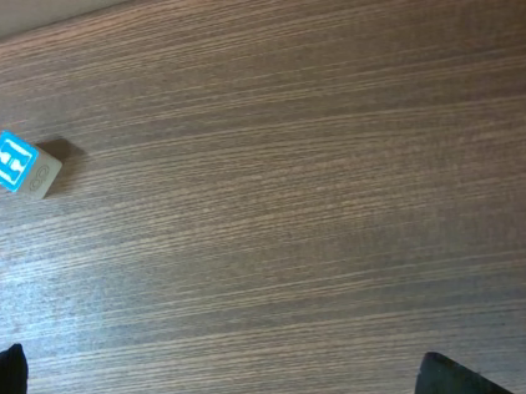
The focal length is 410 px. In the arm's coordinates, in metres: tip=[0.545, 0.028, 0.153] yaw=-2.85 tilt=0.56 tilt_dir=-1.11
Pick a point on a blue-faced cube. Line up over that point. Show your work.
Blue-faced cube: pixel (21, 167)
Spot straight below the gripper: (249, 310)
Error right in the picture ≈ -0.140 m
Error up in the picture ≈ 0.087 m
Picture right, in the arm's axes = (cos(yaw), sin(yaw)) = (cos(-2.85), sin(-2.85)) = (-0.958, -0.287)
Picture up, in the arm's axes = (-sin(yaw), cos(yaw)) = (0.287, -0.958)
Move = error right × picture right + error up × picture up = -0.140 × (-0.958, -0.287) + 0.087 × (0.287, -0.958) = (0.159, -0.043) m
Target = tip + move = (0.545, 0.028) + (0.159, -0.043) = (0.704, -0.015) m
Distance to move = √(0.159² + (-0.043)²) = 0.165 m
Lined up to begin with (within 0.02 m)? 0.165 ≥ 0.02, so no
